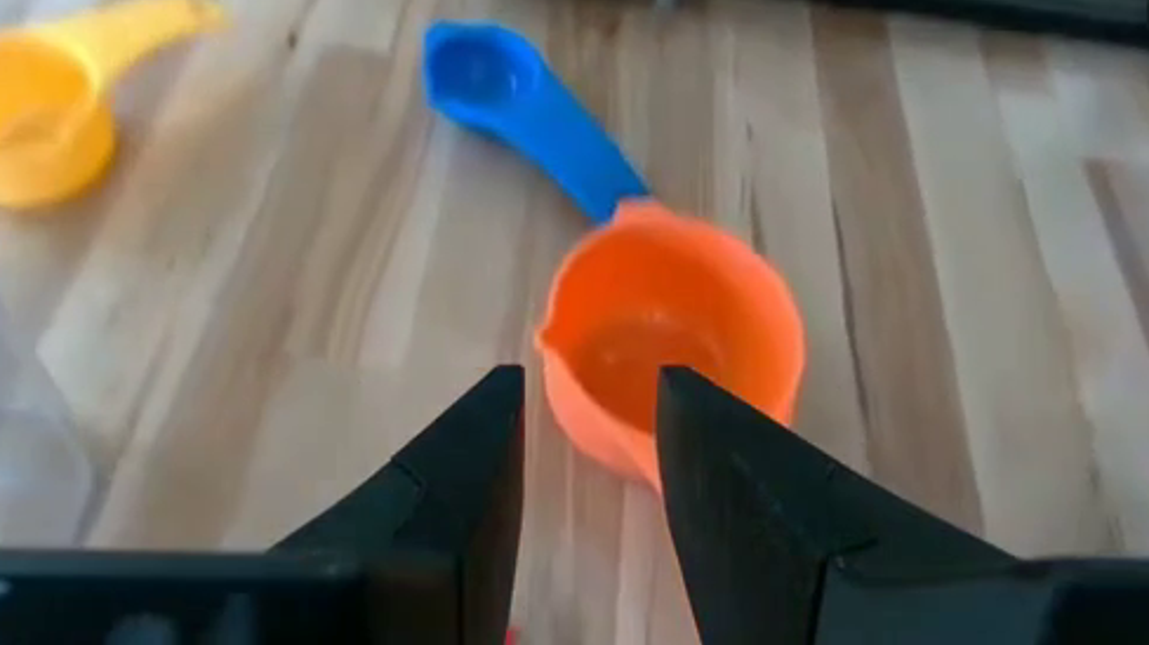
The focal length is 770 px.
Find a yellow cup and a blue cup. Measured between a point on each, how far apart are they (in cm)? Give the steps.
Yellow cup: pixel (10, 111), depth ≈ 32.6 cm
Blue cup: pixel (526, 102), depth ≈ 34.3 cm
Offset across the image ≈ 22.3 cm
Depth offset = 34.3 - 32.6 = 1.7 cm
Straight-line distance = √(offset across the image² + depth offset²) = √(22.3² + 1.7²) = 22.4 cm
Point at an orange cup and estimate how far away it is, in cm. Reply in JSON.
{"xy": [679, 344], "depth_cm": 30.2}
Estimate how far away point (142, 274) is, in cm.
30.6
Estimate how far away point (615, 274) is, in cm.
28.4
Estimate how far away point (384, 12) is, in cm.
40.3
